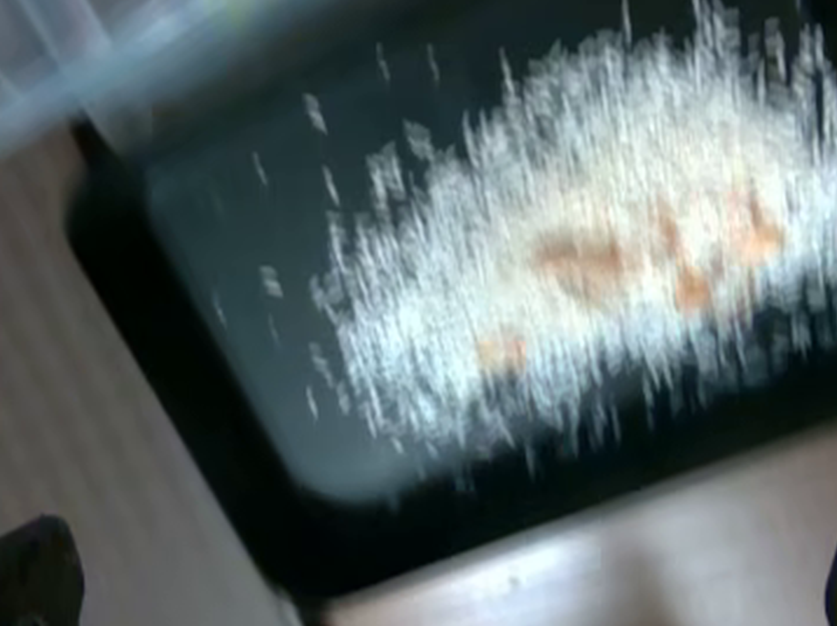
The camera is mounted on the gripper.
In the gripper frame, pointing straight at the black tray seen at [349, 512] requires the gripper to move down.
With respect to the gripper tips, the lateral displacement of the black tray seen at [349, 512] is 41 mm to the left.
